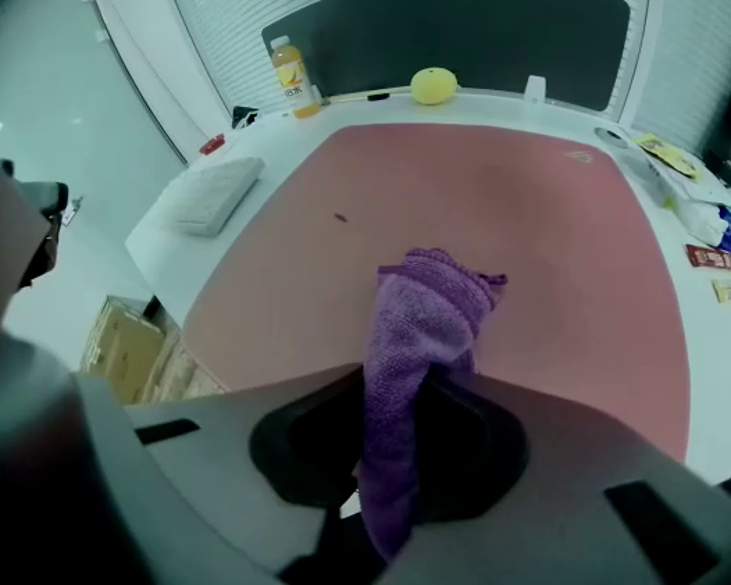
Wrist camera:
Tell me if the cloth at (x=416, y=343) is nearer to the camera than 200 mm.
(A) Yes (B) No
A
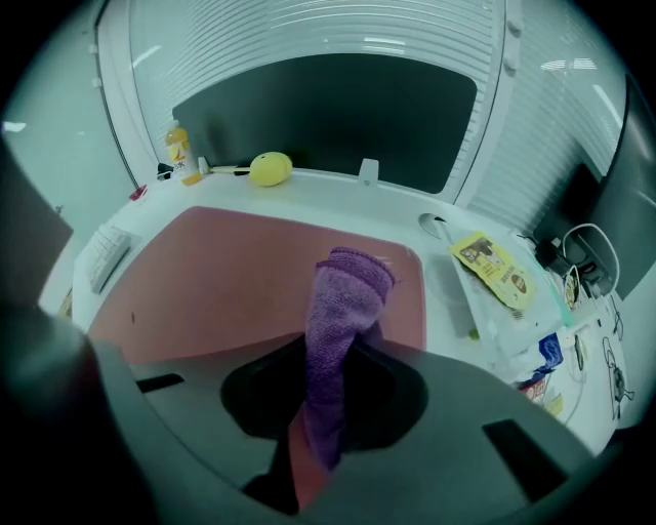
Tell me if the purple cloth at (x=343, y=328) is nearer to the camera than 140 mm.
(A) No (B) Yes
B
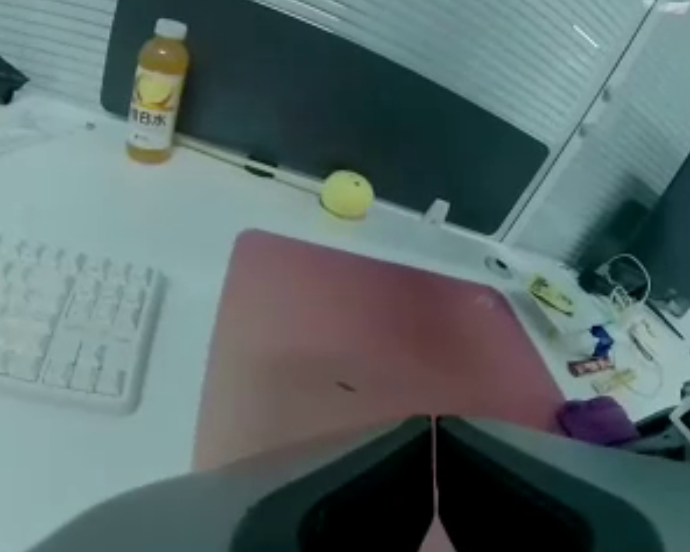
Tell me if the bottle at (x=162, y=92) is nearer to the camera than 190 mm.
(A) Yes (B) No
B
